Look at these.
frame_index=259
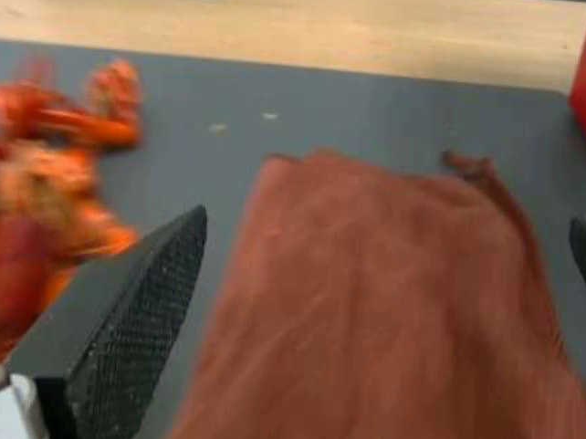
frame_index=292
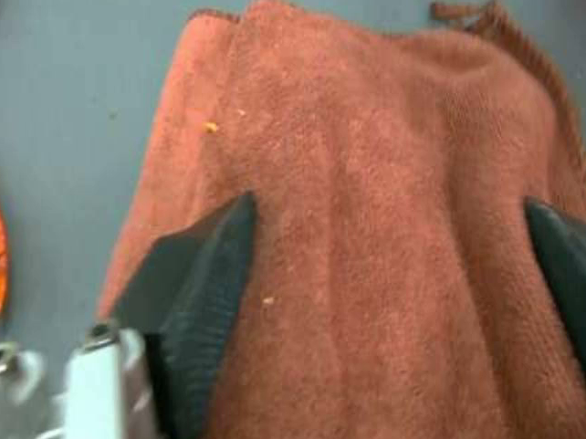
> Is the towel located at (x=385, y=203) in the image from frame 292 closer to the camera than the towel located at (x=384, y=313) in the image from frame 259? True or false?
true
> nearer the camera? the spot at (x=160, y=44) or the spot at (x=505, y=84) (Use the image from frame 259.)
spot at (x=505, y=84)
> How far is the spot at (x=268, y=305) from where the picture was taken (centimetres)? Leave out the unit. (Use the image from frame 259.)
17.9
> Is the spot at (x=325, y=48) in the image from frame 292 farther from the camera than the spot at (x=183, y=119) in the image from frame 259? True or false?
false
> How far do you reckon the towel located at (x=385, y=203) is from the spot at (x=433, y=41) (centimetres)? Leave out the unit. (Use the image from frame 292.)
7.3
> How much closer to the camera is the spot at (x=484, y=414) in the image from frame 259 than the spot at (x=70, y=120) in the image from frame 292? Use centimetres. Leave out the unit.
2.3
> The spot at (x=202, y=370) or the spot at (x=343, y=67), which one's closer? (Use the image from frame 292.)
spot at (x=202, y=370)
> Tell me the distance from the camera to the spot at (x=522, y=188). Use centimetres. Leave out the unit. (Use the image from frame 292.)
12.2
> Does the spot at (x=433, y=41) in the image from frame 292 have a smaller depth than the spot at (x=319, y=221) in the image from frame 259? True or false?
true
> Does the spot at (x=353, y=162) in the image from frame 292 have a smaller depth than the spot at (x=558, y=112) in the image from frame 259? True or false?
true
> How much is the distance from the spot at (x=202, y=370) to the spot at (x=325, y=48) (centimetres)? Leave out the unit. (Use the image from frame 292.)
9.4
